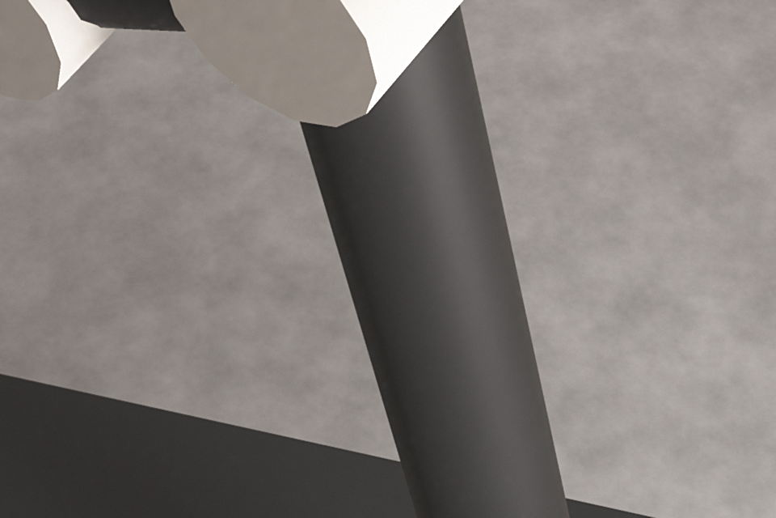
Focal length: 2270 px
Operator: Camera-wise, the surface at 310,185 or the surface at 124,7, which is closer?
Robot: the surface at 124,7
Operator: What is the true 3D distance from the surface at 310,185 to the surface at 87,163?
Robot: 0.26 m
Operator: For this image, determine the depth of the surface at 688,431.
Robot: 2.37 m
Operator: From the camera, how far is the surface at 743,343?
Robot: 2.44 m
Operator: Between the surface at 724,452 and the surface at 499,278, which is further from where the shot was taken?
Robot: the surface at 724,452
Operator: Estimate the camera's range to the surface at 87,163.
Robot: 2.58 m
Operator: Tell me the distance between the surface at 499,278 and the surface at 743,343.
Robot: 1.69 m
